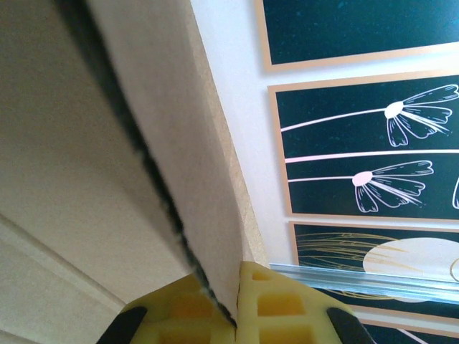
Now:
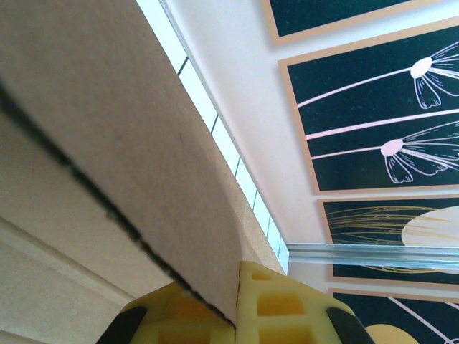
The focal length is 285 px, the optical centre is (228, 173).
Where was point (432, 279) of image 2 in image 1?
[388, 305]
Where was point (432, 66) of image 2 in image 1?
[403, 109]
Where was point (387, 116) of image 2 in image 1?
[361, 149]
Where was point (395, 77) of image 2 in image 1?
[371, 115]
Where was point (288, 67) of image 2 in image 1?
[277, 93]
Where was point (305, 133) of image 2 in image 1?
[285, 157]
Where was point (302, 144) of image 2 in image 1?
[281, 166]
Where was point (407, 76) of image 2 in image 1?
[381, 115]
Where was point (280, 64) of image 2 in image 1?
[270, 89]
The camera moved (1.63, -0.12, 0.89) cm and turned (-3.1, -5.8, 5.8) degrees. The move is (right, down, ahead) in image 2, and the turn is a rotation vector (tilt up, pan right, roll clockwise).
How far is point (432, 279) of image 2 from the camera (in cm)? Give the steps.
Same point in image 1: (388, 305)
Lens distortion: small
Without the rotation = (388, 305) rotated by (3.1, 5.8, -5.8) degrees = (437, 276)
Disparity in x = 437 - 432 = 5 px, too small to triangulate
Estimated depth ≈ 67.8 cm
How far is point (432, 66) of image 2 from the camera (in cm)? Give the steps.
Same point in image 1: (403, 109)
Lens distortion: small
Without the rotation = (403, 109) rotated by (3.1, 5.8, -5.8) degrees = (440, 67)
Disparity in x = 440 - 432 = 8 px, too small to triangulate
Estimated depth ≈ 35.7 cm
